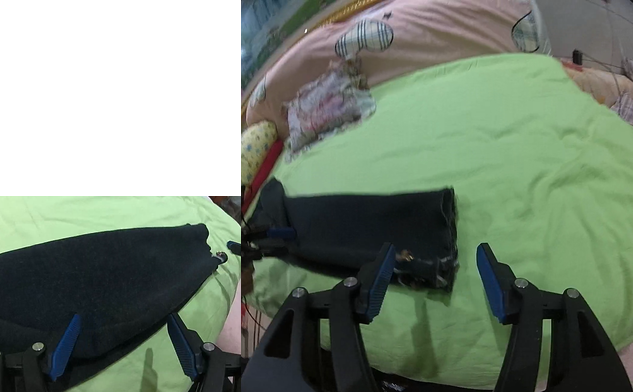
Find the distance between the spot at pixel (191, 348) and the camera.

about 3.1 inches

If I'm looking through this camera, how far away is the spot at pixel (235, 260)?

about 12.9 inches

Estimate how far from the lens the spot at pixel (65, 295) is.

about 5.7 inches

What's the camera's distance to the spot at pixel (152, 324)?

about 6.4 inches

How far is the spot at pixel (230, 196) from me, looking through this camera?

about 53.3 inches

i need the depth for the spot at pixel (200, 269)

about 8.5 inches

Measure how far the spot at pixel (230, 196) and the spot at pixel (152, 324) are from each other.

about 86.0 inches

